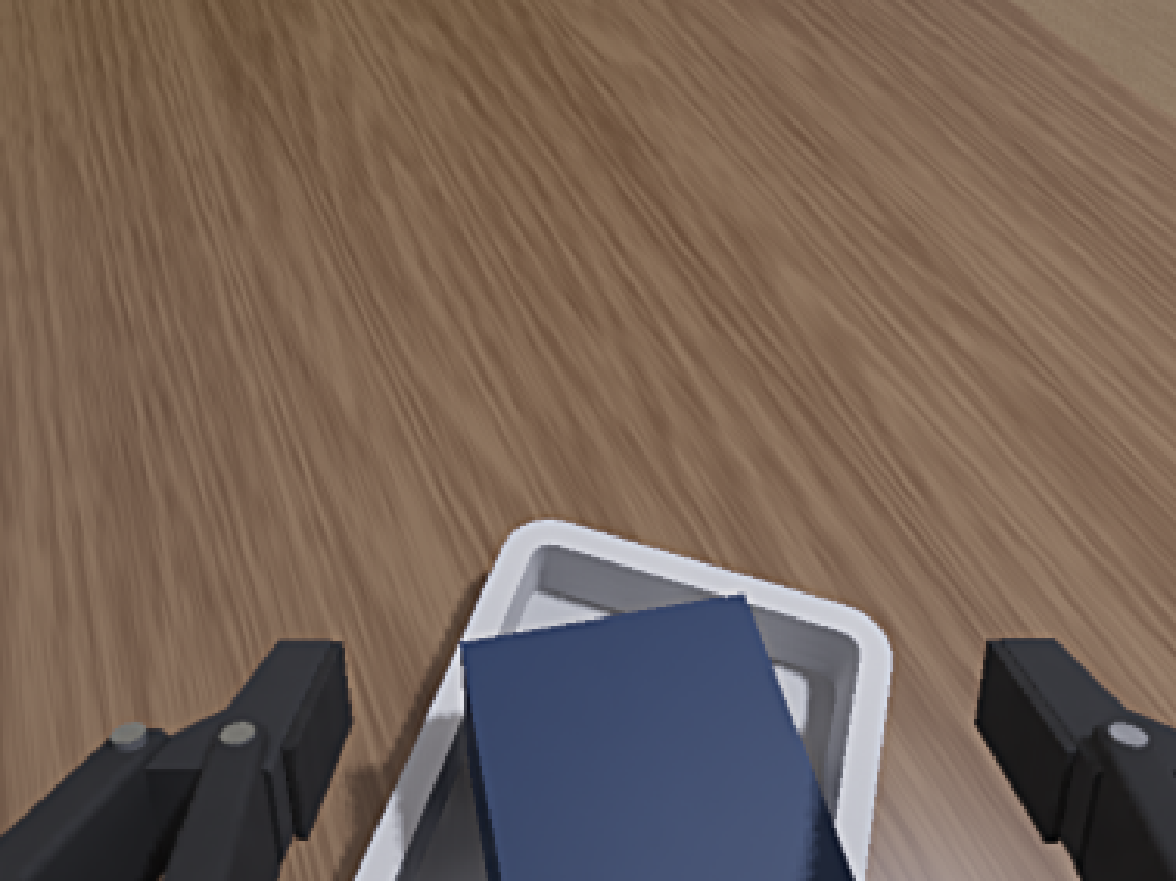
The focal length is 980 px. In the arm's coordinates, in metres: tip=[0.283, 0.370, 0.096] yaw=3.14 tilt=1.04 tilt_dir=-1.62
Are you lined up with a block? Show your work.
Block: pixel (648, 786)
Spot straight below the gripper: (639, 755)
Gap right in the picture ≈ 0.002 m
Gap up in the picture ≈ -0.005 m
Picture right, in the arm's axes = (cos(yaw), sin(yaw)) = (cos(3.14), sin(3.14)) = (-1.000, 0.002)
Picture up, in the arm's axes = (-sin(yaw), cos(yaw)) = (-0.002, -1.000)
Move = gap right × picture right + gap up × picture up = 0.002 × (-1.000, 0.002) + (-0.005) × (-0.002, -1.000) = (-0.002, 0.005) m
Target = tip + move = (0.283, 0.370) + (-0.002, 0.005) = (0.281, 0.375) m
Distance to move = √((-0.002)² + 0.005²) = 0.005 m
Lined up (within 0.02 m)? 0.005 < 0.02, so yes
